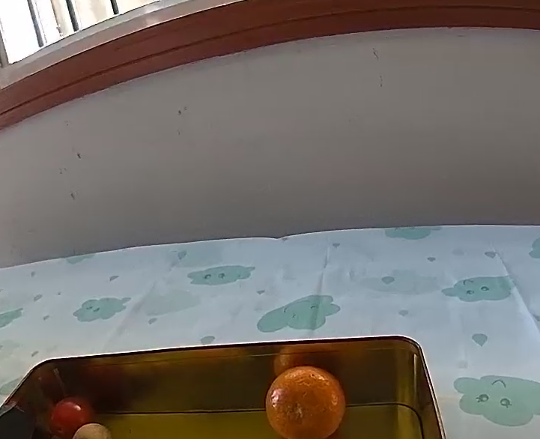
Measured in 3D, the distance from the point at <136, 342> to the point at <246, 154> is 0.338 meters.
In this image, the depth of the point at <526, 123> is roughly 0.512 meters.
Judging by eye, the point at <246, 154> is 0.628 meters from the camera.
Of the two, the point at <136, 342> and the point at <177, 366>, the farther is the point at <136, 342>.
The range from the camera to the point at <139, 267> is 0.514 meters.
